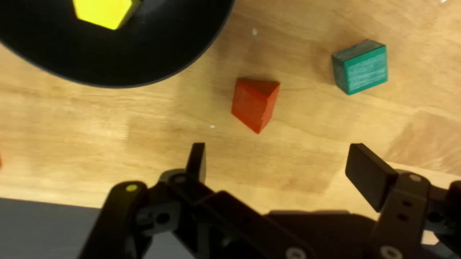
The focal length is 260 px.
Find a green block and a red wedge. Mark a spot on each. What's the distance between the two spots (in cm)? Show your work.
Green block: at (365, 68), depth ≈ 24.7 cm
Red wedge: at (249, 102), depth ≈ 25.0 cm
Offset in the image plane ≈ 11.3 cm
Depth offset = 25.0 - 24.7 = 0.3 cm
Straight-line distance = sqrt(offset in the image plane^2 + depth offset^2) = sqrt(11.3^2 + 0.3^2) = 11.3 cm
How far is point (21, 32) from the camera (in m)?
0.177
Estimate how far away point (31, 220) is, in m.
0.333
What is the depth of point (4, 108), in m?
0.255
